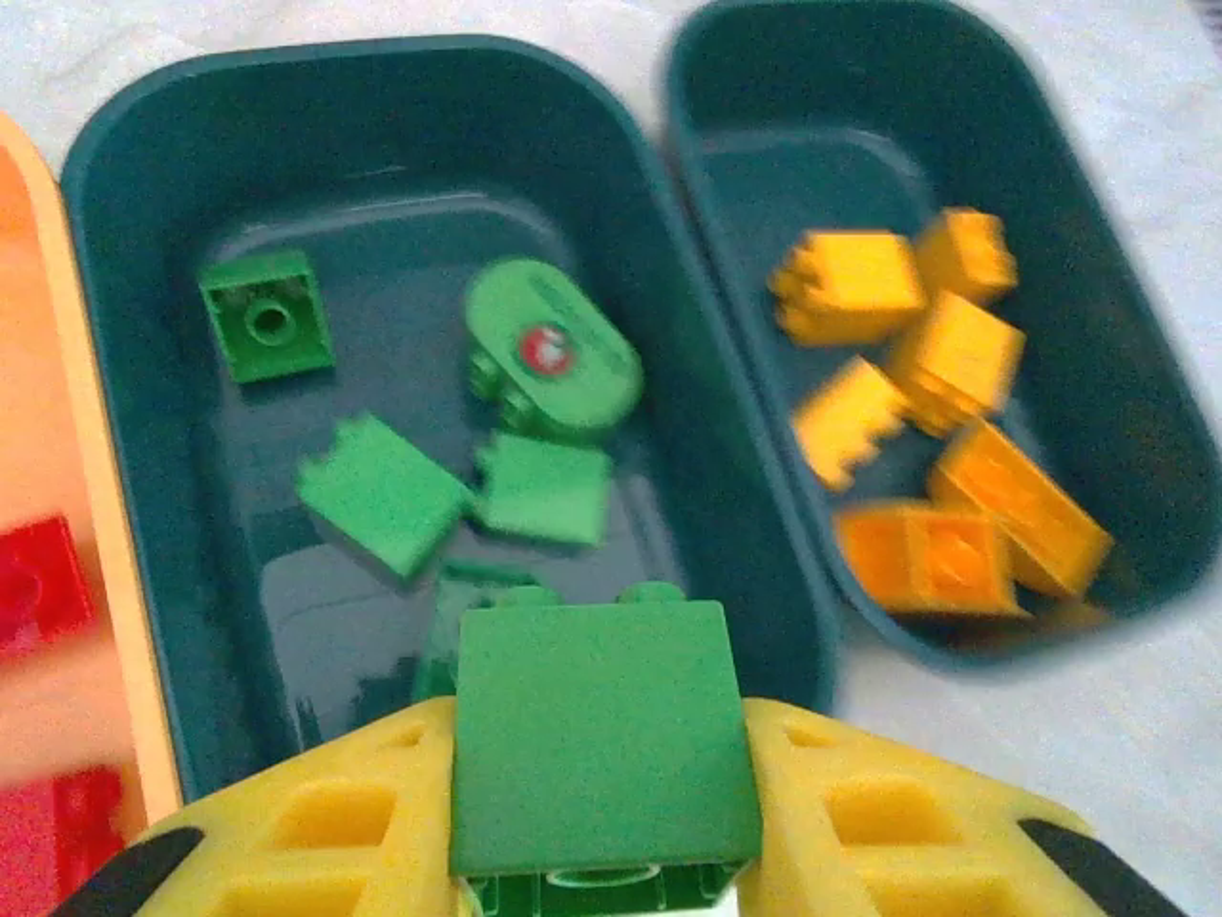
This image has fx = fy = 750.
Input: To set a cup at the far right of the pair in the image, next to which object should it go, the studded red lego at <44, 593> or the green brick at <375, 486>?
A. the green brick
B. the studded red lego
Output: A
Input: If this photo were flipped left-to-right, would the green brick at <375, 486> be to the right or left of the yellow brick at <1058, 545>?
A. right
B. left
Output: A
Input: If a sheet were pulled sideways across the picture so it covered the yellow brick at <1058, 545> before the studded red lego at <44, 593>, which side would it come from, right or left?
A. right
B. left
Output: A
